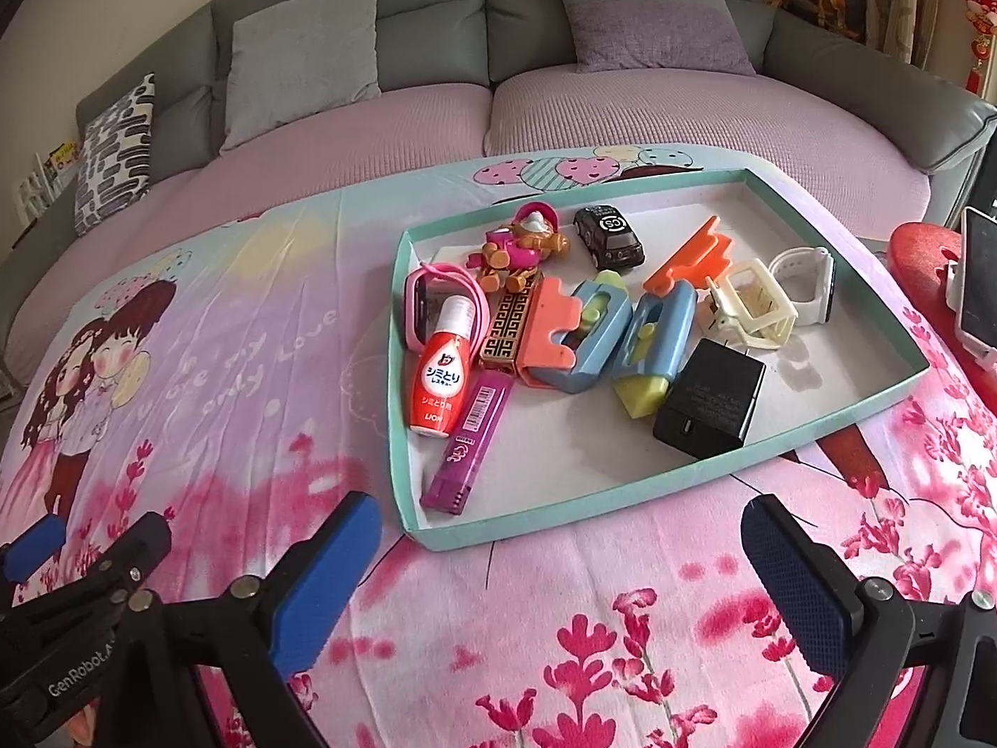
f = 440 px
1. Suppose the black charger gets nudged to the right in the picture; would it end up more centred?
no
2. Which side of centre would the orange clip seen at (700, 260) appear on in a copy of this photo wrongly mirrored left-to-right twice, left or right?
right
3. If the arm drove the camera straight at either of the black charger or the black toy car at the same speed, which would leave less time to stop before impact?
the black charger
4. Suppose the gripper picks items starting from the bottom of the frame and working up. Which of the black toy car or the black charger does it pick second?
the black toy car
